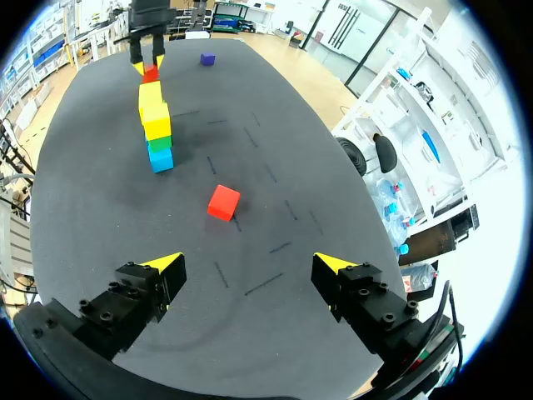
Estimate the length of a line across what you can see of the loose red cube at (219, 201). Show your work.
True size ≈ 3.2 cm
Endpoints: (210, 198), (236, 208)
Size in the image = √((236 − 210)² + (208 − 198)²) = 28 px
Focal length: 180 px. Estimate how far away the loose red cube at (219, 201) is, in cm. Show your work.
Depth = focal length × true size ÷ size in the image = 180 × 3.2 ÷ 28 = 20.6 cm
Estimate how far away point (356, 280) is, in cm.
6.1
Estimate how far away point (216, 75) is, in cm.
35.8
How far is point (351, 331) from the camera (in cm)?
19.6
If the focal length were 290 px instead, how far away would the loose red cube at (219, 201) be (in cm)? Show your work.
Depth = focal length × true size ÷ size in the image = 290 × 3.2 ÷ 28 = 33.1 cm
